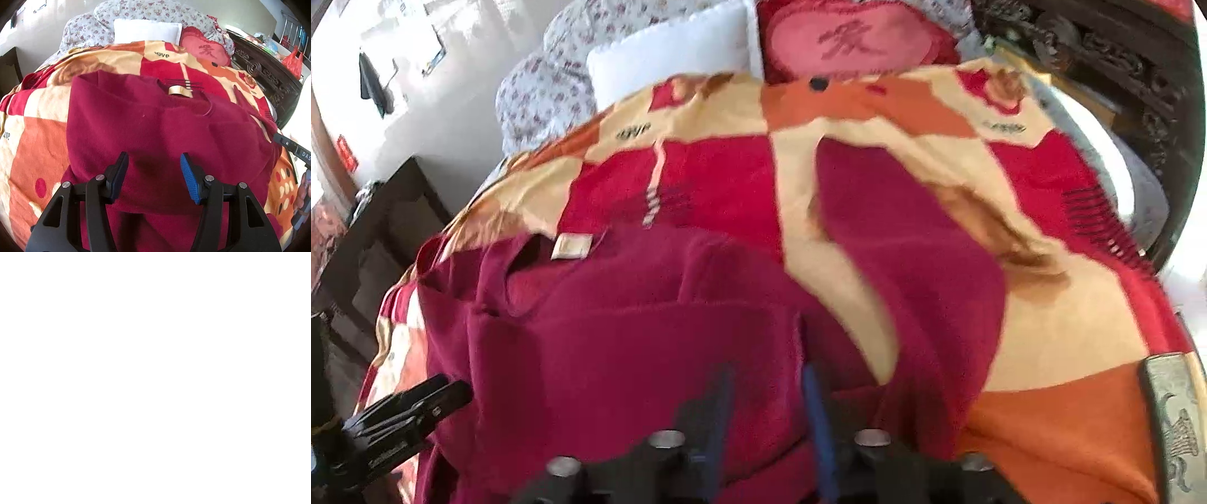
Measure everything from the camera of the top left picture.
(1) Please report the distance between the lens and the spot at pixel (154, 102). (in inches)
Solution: About 6.3 inches.
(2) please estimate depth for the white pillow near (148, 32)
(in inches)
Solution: About 19.9 inches.
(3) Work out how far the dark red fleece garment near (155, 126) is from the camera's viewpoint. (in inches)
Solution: About 5.5 inches.
